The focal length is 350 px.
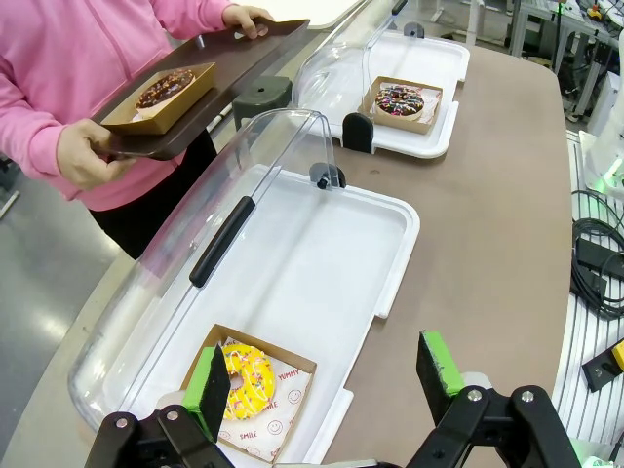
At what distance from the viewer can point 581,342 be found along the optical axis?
501 millimetres

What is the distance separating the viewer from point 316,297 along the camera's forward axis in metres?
0.47

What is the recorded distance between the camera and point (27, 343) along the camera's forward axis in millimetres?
1472

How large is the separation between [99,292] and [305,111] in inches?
66.28

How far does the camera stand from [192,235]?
31.4 cm

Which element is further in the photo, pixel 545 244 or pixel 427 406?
pixel 545 244

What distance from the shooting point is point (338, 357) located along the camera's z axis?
417mm

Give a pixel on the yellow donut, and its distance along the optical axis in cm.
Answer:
[246,378], 38.6 cm

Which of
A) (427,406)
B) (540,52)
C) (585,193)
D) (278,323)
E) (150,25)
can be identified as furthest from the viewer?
(540,52)

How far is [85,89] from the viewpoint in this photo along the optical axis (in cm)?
44.7

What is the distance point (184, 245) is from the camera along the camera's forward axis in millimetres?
310

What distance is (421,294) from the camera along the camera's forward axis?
45.2 centimetres

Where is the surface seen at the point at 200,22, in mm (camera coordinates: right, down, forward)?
(-212, -414, 565)

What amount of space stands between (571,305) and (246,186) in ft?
2.07

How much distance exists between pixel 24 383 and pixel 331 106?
2.03m

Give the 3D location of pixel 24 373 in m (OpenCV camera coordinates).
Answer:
(-1.578, 0.747, 1.371)

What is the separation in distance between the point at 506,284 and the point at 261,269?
1.153 feet

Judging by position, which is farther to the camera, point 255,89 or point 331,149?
point 255,89
